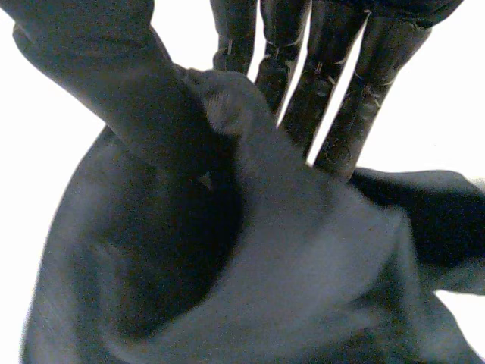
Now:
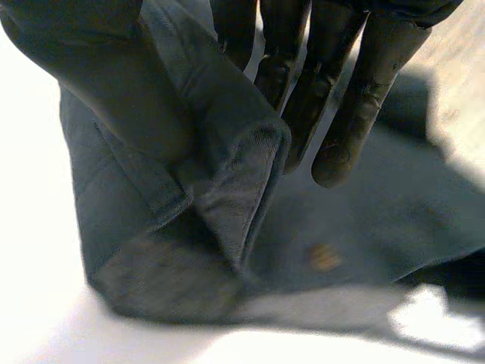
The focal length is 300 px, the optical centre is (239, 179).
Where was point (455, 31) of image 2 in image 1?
[392, 104]
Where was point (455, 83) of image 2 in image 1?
[395, 158]
